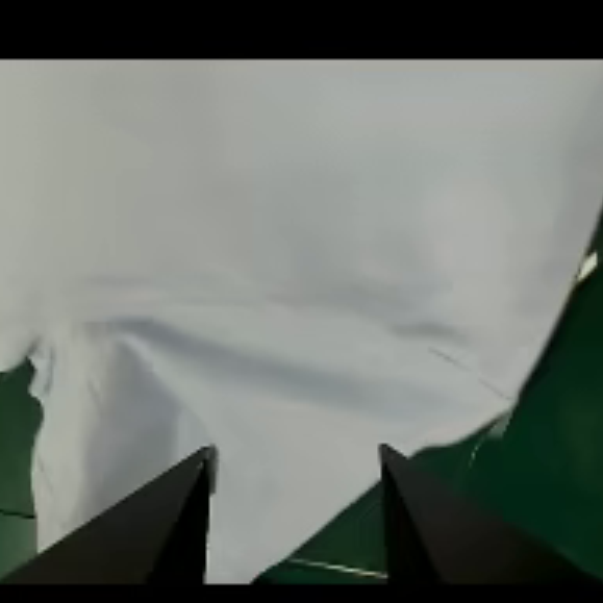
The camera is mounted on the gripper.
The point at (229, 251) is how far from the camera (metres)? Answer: ~0.281 m
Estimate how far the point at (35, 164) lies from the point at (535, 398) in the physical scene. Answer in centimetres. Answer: ~21.4 cm
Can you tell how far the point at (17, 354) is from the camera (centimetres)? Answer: ~34.9 cm
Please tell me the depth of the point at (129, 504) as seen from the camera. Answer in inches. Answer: ~5.0 in
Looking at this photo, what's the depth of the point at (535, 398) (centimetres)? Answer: ~26.1 cm
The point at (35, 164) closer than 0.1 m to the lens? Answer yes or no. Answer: no
